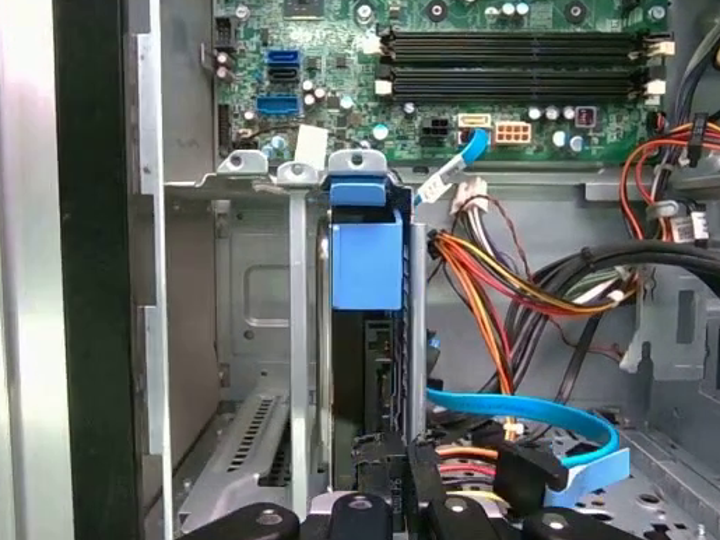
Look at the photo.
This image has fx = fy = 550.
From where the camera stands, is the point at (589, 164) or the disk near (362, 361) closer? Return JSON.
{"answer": "disk near (362, 361)"}
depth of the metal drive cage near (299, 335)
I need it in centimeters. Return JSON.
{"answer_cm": 17.8}
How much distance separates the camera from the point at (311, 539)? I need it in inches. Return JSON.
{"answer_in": 4.3}
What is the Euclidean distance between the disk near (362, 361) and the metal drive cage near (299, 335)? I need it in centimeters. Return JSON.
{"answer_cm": 2.2}
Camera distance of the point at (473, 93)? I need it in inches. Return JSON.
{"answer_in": 11.9}
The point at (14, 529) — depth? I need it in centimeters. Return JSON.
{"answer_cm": 34.7}
